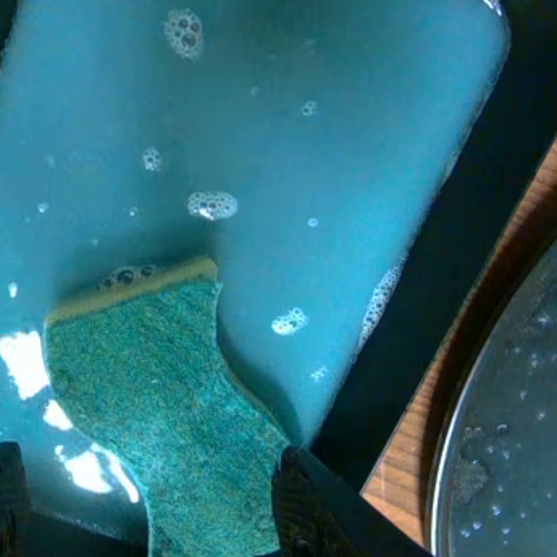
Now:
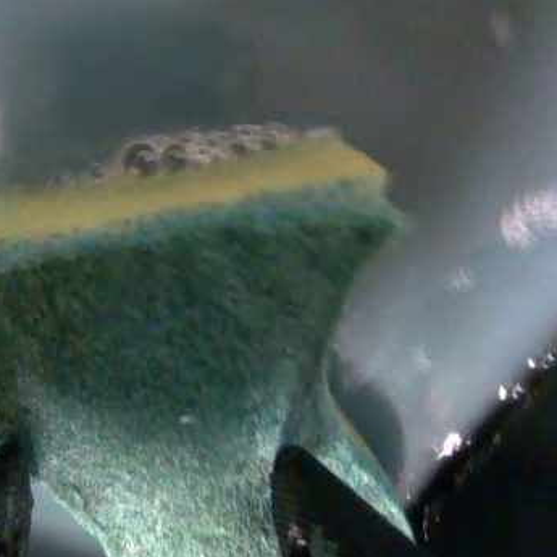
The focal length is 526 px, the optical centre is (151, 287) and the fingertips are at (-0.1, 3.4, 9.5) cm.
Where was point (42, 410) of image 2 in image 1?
[92, 391]
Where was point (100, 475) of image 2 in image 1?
[122, 428]
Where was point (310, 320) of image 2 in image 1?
[198, 331]
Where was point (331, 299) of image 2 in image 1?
[204, 321]
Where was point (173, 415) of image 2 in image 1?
[148, 380]
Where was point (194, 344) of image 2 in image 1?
[151, 346]
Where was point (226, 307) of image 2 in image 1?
[161, 329]
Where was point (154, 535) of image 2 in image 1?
[155, 458]
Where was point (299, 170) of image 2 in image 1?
[185, 272]
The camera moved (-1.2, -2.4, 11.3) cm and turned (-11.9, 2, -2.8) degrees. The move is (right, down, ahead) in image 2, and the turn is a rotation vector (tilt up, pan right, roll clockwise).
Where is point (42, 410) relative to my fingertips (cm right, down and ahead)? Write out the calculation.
Match in image 1: (92, 391)
Lens distortion: small
With the camera's turn undone = (92, 391) rotated by (11.9, -2, 2.8) degrees = (72, 277)
Disparity in y = 277 − 410 = -133 px
Pixels from centre = 277 − 287 = -10 px
Depth = (focal length × move down − pixels from centre × move ahead) / disparity = (526 × (-2.4) − (-10) × 11.3) / (-133) = (-1262.4 − (-113)) / (-133) = -1149.4 / (-133) = 8.6 cm
Right of the camera = (x − centre x) × depth / focal length = (42 − 151) × 8.6 / 526 = -1.8 cm
Down from the camera = (y − centre y) × depth / focal length = (410 − 287) × 8.6 / 526 = 2.0 cm
From the fingertips = (right, down, depth) − fingertips = (-1.8, 2.0, 8.6) − (-0.1, 3.4, 9.5) = (-1.7, -1.4, -0.9) cm
If I closed now, would that point be between the fingertips? maybe
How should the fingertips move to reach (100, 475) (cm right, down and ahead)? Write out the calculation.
Match in image 1: (122, 428)
Lens distortion: small
With the camera's turn undone = (122, 428) rotated by (11.9, -2, 2.8) degrees = (101, 314)
Disparity in y = 314 − 475 = -161 px
Pixels from centre = 314 − 287 = 27 px
Depth = (focal length × move down − pixels from centre × move ahead) / disparity = (526 × (-2.4) − 27 × 11.3) / (-161) = (-1262.4 − 305.1) / (-161) = -1567.5 / (-161) = 9.7 cm
Right of the camera = (x − centre x) × depth / focal length = (100 − 151) × 9.7 / 526 = -0.9 cm
Down from the camera = (y − centre y) × depth / focal length = (475 − 287) × 9.7 / 526 = 3.5 cm
From the fingertips = (right, down, depth) − fingertips = (-0.9, 3.5, 9.7) − (-0.1, 3.4, 9.5) = (-0.8, 0.1, 0.2) cm
If I closed now, would that point be between the fingertips? yes
